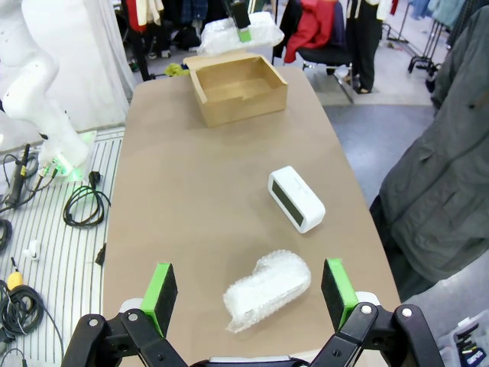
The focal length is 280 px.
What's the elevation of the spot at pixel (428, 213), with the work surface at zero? 1.5 inches
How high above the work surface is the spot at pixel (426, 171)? 3.6 inches
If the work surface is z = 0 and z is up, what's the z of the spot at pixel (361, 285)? 0.0 inches
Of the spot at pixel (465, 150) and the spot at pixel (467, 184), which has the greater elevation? The spot at pixel (465, 150)
